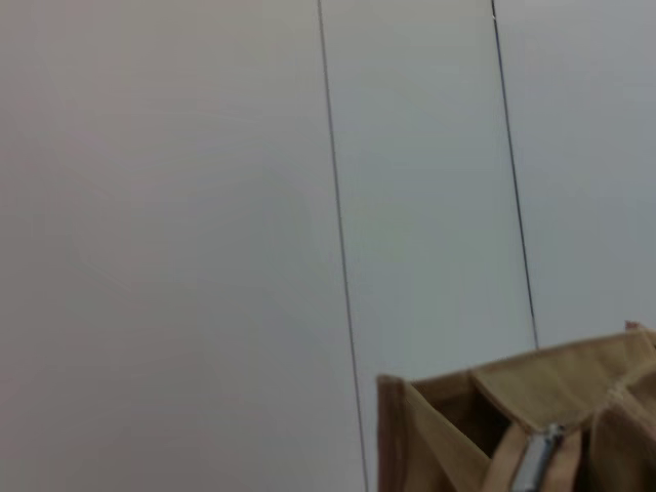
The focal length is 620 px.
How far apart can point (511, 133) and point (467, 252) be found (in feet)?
0.866

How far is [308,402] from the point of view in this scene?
586mm

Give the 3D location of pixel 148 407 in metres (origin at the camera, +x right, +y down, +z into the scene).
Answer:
(-0.129, 0.119, 0.469)

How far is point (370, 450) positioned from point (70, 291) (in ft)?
1.159

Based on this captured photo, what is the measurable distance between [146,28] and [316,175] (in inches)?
8.38

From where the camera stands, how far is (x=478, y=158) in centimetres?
90.6

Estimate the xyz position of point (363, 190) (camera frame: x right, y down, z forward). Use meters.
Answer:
(0.047, -0.065, 0.692)

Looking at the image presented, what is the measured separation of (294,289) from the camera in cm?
59.4

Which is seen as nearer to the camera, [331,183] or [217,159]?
[217,159]

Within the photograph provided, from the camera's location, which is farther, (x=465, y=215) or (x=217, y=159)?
(x=465, y=215)

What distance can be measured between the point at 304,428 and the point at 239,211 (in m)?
0.210

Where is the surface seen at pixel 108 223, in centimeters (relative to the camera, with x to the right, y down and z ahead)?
(-15.9, -1.9, 46.8)

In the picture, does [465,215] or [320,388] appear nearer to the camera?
[320,388]

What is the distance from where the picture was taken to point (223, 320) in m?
0.529

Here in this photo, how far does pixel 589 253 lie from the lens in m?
0.911

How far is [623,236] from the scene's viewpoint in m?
0.883

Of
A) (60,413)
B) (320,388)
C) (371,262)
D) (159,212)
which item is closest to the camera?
(60,413)

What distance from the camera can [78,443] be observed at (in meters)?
0.429

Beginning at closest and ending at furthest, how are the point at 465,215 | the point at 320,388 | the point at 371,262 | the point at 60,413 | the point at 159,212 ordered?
the point at 60,413 → the point at 159,212 → the point at 320,388 → the point at 371,262 → the point at 465,215

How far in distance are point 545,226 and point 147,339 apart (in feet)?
2.229

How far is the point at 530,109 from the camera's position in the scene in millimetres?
979

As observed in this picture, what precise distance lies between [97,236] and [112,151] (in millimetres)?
68

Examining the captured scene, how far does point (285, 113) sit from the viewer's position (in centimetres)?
62.0
